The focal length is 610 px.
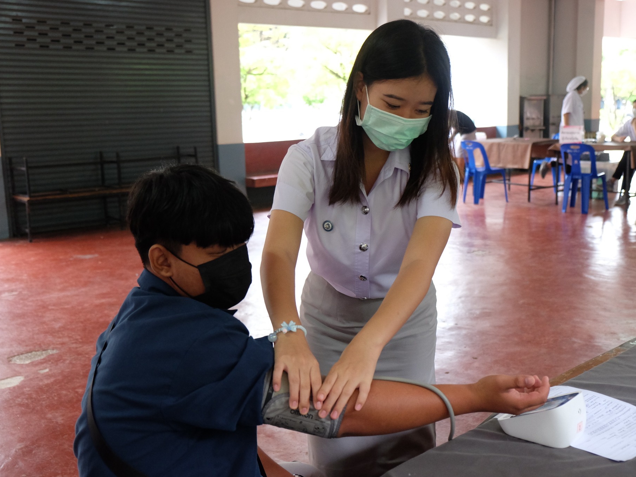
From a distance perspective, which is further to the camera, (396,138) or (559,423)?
(396,138)

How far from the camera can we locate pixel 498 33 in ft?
33.6

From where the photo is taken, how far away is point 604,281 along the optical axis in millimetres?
3956

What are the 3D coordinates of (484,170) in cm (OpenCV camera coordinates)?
(200, -82, 724)

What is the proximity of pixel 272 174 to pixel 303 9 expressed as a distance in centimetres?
211

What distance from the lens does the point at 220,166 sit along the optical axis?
23.9ft

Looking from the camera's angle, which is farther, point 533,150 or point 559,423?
point 533,150

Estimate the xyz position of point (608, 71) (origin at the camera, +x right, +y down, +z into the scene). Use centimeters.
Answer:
(929, -532, 1916)

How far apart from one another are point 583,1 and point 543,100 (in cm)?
181

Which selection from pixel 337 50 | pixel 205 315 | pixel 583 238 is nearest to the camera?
pixel 205 315

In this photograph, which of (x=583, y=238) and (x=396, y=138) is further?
(x=583, y=238)

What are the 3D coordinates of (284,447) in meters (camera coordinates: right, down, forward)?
(-0.12, 0.75, 2.17)

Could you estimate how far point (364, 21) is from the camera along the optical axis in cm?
829

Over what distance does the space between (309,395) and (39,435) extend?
173cm

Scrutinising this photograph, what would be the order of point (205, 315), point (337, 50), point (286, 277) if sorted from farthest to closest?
point (337, 50)
point (286, 277)
point (205, 315)

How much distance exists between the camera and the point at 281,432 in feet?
7.50

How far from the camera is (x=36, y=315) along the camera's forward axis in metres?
3.63

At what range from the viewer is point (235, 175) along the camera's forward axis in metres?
7.41

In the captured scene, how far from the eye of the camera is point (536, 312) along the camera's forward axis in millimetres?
3446

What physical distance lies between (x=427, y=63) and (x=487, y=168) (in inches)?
250

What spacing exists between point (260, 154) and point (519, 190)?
3.64 meters

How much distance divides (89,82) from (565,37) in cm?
832

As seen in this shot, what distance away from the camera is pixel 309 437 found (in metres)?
1.31
